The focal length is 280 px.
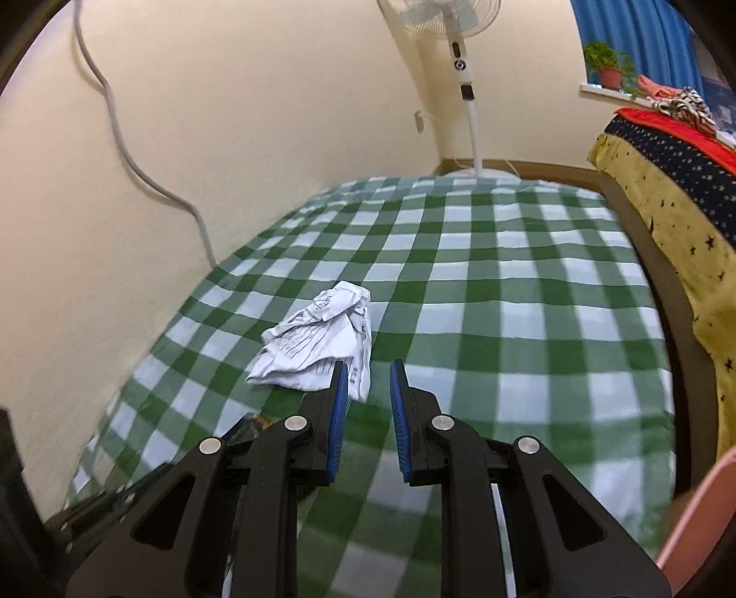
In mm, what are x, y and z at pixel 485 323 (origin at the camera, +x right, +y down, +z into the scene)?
(81, 15, 183)

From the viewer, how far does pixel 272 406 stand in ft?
0.584

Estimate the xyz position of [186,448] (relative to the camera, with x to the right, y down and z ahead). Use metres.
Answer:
(-0.137, 0.111, 0.161)

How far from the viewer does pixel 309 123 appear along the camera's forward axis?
45.1cm

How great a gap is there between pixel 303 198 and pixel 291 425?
46.7cm

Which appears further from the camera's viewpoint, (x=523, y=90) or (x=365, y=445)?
(x=523, y=90)

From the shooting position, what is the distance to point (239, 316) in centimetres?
25.7

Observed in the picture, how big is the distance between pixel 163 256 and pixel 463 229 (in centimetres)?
34.5

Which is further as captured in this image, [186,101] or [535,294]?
[186,101]

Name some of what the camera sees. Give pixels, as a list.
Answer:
- grey cable [137,169]

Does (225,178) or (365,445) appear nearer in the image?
(365,445)

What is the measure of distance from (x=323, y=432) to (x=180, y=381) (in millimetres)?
204

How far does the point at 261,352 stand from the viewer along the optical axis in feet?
0.594

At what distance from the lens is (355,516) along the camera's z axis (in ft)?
0.383

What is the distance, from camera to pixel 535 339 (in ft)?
0.528

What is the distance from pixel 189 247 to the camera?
11.73 inches

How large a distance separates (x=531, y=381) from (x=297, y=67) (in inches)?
23.18

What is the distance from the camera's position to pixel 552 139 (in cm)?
94.6
